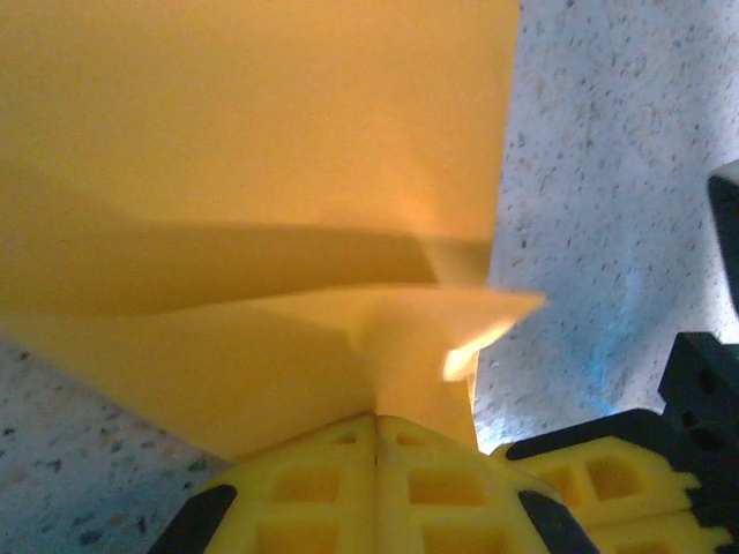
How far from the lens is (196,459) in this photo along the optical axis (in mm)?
72

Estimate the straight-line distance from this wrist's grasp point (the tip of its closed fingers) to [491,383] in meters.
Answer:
0.04

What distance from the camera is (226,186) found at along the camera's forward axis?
0.216 ft

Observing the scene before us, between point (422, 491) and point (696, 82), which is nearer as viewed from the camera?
point (422, 491)

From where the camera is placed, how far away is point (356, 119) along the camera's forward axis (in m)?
0.08

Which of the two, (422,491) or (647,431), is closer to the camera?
(422,491)

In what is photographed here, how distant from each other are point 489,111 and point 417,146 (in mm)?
23

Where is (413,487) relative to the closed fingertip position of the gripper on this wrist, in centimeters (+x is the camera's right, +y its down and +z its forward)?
(0.6, -0.1, -2.3)

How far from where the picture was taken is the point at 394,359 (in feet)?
0.30

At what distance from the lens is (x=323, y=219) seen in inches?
3.03

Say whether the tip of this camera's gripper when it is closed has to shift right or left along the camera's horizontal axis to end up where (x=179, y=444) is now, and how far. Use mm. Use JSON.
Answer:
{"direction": "left", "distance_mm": 31}

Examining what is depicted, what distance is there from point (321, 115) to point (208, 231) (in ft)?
0.09

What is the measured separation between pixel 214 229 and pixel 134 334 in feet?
0.06

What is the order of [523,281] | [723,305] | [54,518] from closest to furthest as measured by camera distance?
[54,518]
[523,281]
[723,305]

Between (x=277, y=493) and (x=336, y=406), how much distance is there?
22mm

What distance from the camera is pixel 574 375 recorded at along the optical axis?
14.6 centimetres

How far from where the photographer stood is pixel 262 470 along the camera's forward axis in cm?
6.8

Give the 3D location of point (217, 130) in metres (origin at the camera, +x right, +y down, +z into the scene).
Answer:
(-0.022, -0.021, 0.064)

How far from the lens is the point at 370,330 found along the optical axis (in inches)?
3.40

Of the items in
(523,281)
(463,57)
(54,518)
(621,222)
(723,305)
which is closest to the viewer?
(54,518)

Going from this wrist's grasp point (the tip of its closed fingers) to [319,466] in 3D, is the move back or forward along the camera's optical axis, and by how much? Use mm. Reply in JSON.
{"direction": "back", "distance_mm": 22}

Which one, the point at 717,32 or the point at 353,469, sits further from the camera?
the point at 717,32

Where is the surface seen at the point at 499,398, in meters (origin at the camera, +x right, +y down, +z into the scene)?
(0.035, 0.033, 0.122)

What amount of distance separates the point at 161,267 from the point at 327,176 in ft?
0.10

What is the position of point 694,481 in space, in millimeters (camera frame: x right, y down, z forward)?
(68, 43, 93)

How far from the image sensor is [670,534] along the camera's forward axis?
8.6 centimetres
